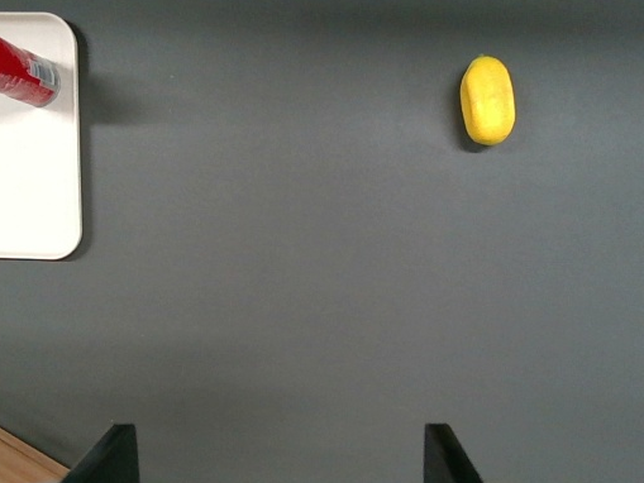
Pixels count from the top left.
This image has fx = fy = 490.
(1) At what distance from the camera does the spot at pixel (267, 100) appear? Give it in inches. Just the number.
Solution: 20.5
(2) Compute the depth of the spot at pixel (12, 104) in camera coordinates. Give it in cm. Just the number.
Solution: 52.0
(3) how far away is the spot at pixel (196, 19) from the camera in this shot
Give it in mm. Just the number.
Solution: 516
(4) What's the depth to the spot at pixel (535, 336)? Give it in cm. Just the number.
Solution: 53.9
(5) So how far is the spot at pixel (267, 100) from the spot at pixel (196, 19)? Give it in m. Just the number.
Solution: 0.112
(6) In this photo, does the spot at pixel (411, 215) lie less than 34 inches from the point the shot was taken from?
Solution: Yes.
